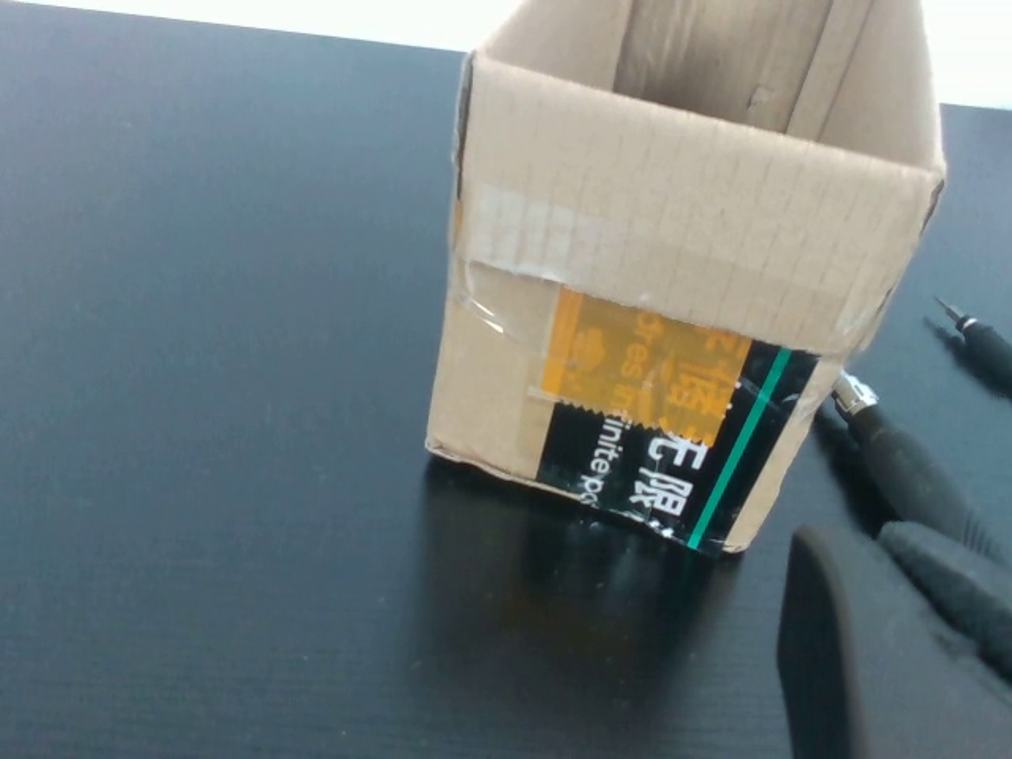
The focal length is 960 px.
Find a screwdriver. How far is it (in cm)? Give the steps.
Location: (910, 465)
Opposite edges: (886, 504), (936, 460)
Size in the image = sqrt((936 - 886)^2 + (504 - 460)^2) = 67 px
True size ≈ 2.0 cm
Distance = focal length * true size / size in the image = 960 * 2.0 / 67 = 28.7 cm
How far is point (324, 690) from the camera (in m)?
0.239
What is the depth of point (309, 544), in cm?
27.2
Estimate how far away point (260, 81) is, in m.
0.485
